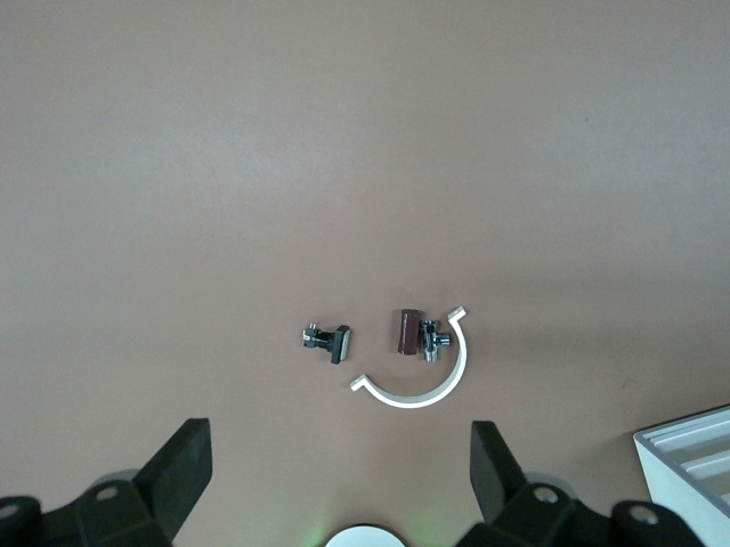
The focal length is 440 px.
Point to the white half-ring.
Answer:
(427, 400)

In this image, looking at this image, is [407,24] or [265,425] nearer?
[407,24]

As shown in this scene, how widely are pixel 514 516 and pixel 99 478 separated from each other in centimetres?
80.3

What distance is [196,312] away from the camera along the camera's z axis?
2.137ft

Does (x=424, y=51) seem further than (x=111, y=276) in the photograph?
No

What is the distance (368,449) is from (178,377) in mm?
310

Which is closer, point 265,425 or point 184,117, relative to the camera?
point 184,117

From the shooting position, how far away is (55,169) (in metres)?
0.625

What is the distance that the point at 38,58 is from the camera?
60.2 centimetres

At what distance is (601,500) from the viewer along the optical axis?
2.224 ft

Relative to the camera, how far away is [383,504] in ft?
2.263

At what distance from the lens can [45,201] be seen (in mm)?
632

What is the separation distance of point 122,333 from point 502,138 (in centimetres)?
61.8

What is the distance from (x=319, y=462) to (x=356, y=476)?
0.061 m

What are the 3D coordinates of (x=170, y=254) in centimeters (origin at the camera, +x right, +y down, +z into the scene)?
(-28.7, -3.4, 63.9)

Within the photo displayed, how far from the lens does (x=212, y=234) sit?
63.2 centimetres

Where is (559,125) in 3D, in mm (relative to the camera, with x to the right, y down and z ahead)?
(258, -206, 594)

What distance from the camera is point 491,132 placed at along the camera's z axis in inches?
23.53
